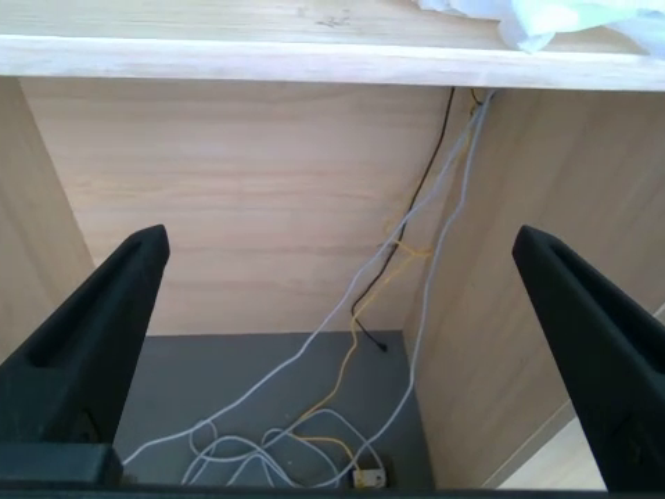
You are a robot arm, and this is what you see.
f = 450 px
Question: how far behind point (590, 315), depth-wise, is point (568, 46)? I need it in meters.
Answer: 0.134

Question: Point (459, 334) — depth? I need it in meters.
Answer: 0.847

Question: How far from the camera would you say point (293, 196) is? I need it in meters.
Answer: 0.854

